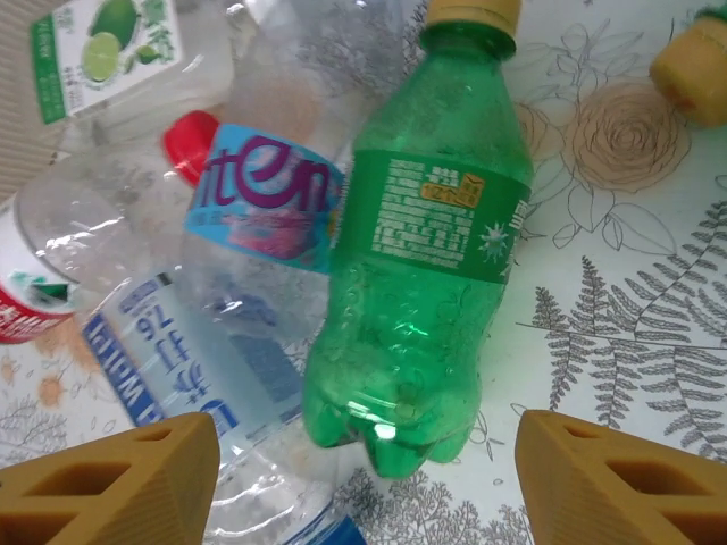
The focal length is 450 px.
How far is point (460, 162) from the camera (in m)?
0.125
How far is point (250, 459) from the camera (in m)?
0.164
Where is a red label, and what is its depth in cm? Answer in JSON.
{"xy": [24, 324], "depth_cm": 21.6}
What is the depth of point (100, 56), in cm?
20.2
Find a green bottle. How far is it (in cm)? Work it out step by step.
Location: (440, 190)
Edge pixels: (345, 216), (510, 251)
Apparent size = √((510 − 345)² + (251 − 216)²) = 169 px
Physical size ≈ 5.1 cm
Distance = focal length × physical size ÷ apparent size = 450 × 5.1 ÷ 169 = 13.6 cm
